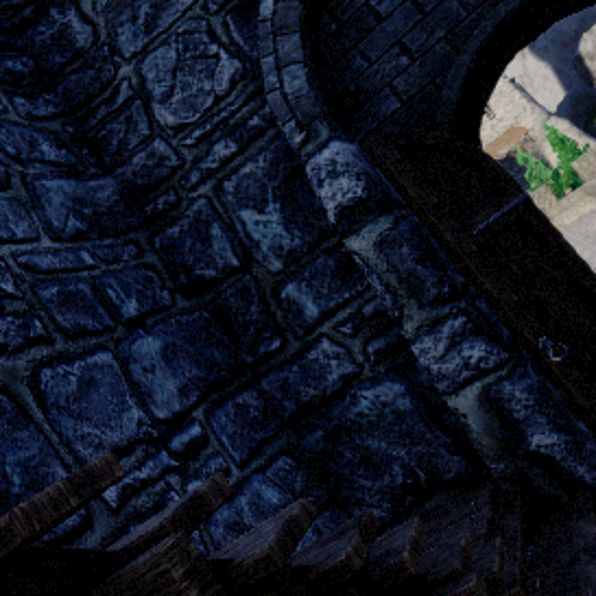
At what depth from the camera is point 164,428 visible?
12.8 ft

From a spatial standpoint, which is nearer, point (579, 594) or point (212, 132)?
point (579, 594)

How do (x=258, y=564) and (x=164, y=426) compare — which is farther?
(x=164, y=426)

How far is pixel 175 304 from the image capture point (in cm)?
483

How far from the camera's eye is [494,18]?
458cm

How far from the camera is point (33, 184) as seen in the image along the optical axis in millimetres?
4280

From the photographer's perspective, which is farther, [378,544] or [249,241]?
[249,241]

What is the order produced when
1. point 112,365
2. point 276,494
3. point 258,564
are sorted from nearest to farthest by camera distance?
point 258,564
point 112,365
point 276,494

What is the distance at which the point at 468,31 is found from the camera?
4.76 m

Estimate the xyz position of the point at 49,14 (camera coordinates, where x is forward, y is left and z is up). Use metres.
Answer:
(5.21, 2.01, 2.29)

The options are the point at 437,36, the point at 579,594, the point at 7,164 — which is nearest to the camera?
the point at 579,594

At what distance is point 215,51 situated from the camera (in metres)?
4.86

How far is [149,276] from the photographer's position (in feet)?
15.8

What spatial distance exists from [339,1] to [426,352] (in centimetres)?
257

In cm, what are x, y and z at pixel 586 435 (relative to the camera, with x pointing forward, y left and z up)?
(460, -169, -80)

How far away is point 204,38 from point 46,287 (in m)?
2.26

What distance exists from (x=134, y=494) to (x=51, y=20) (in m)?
3.83

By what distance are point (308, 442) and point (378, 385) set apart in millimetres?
616

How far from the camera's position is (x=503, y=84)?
62.3 meters

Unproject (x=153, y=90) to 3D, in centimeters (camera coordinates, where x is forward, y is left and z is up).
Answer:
(503, 110, 157)

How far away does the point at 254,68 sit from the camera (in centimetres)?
480

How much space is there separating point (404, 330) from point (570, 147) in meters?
39.8

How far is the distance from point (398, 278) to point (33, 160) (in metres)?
2.51
